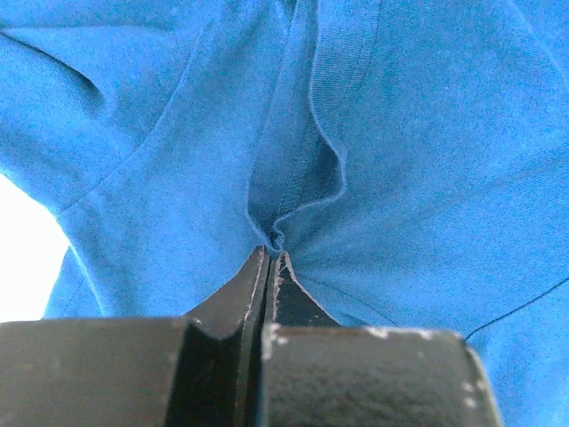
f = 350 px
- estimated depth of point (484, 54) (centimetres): 14.1
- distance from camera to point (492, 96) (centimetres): 14.4
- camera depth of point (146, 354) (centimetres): 3.2
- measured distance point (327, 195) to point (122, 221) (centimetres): 10.0
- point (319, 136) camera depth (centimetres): 15.0
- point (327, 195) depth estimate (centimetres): 15.7
